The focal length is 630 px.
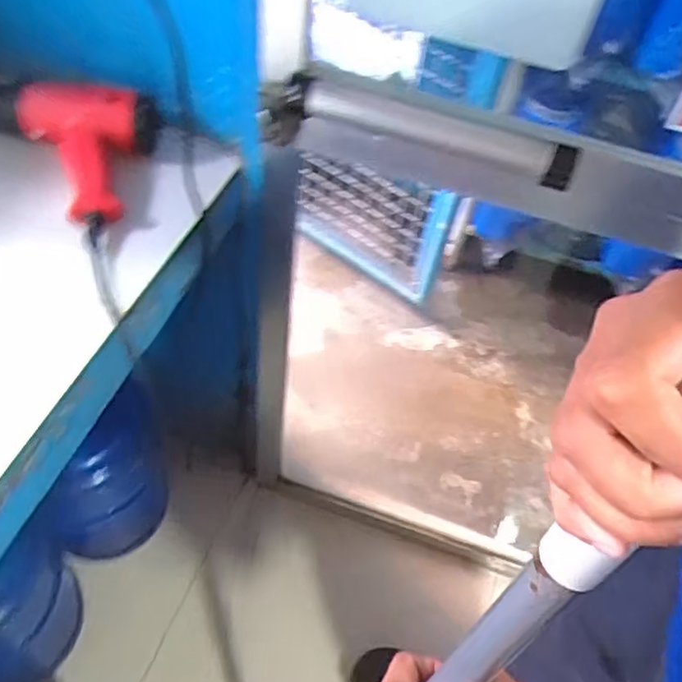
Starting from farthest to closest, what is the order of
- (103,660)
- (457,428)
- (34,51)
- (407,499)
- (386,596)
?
(457,428) → (407,499) → (386,596) → (103,660) → (34,51)

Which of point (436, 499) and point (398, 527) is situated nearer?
point (398, 527)

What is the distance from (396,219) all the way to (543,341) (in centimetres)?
62.3

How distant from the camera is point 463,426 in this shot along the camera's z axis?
5.719 ft

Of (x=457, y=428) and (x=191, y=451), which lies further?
(x=457, y=428)

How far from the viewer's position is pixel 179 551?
1326 millimetres

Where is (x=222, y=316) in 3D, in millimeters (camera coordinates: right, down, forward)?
(-206, -42, 1099)

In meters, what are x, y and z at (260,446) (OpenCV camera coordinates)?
(-0.186, 0.243, 1.454)

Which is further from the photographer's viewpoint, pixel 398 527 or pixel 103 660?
pixel 398 527

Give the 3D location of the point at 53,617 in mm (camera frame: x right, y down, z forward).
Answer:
(-545, 525, 1196)

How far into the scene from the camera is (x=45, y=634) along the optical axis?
1.174 meters

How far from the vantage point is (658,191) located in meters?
0.643

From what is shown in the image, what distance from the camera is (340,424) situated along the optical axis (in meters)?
1.650

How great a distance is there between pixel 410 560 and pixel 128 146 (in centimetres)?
106.2

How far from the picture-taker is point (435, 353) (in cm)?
194.1

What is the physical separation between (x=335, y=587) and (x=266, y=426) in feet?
1.291

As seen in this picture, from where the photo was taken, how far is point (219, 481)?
4.537 feet

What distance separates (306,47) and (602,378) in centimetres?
219.0

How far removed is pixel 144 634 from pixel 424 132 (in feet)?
3.639

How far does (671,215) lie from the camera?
658mm

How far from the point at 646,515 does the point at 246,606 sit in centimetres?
127.5

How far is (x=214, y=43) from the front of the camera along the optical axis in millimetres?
736

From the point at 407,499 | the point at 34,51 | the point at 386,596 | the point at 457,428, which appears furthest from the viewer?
the point at 457,428
